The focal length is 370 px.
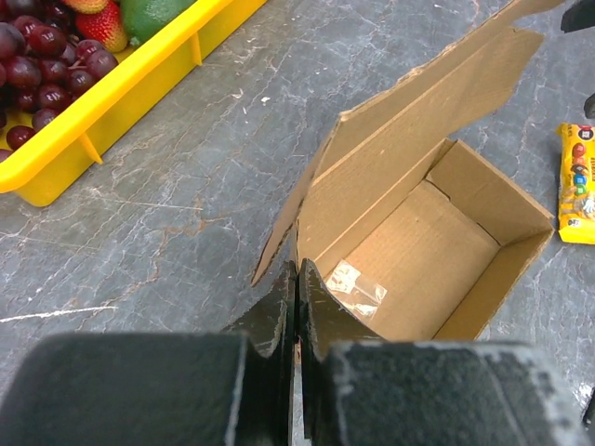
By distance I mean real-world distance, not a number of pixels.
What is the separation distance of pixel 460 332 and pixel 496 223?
3.96 inches

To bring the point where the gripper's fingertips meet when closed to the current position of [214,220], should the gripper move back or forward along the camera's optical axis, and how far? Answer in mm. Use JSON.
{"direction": "forward", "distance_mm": 125}

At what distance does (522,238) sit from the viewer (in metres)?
0.286

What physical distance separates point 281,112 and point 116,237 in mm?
172

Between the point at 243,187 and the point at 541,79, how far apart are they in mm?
366

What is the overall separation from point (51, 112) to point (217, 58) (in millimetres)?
154

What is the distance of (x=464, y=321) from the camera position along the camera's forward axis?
0.829 ft

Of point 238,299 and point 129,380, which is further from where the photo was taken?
point 238,299

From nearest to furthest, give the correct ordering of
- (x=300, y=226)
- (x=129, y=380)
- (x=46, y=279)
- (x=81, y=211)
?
(x=129, y=380), (x=300, y=226), (x=46, y=279), (x=81, y=211)

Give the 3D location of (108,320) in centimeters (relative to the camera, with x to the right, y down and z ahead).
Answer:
(-12.6, 6.2, 23.4)

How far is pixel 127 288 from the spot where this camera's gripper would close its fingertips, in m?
0.151

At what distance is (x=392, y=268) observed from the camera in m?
0.279

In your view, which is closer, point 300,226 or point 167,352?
point 167,352

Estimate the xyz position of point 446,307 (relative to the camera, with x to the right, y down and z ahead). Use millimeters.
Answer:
(108, 63, 274)

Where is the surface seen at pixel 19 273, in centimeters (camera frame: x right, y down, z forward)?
(-18.6, 3.3, 23.6)

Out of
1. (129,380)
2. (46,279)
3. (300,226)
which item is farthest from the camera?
(46,279)

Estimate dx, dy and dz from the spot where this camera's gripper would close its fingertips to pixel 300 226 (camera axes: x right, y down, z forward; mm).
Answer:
(1, -18, 6)

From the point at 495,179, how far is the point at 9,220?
34.9 cm

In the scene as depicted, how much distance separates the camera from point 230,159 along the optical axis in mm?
298

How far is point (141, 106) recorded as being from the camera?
28.7 cm

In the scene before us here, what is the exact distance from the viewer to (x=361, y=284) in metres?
0.269

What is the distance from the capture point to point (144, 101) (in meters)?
0.286

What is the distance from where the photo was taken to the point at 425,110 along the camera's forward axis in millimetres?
182

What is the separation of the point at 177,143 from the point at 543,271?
1.059 feet

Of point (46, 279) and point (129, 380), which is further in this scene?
point (46, 279)

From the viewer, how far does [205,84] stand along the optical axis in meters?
0.326

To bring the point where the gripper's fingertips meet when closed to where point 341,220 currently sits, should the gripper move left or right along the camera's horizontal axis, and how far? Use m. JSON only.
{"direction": "right", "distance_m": 0.024}
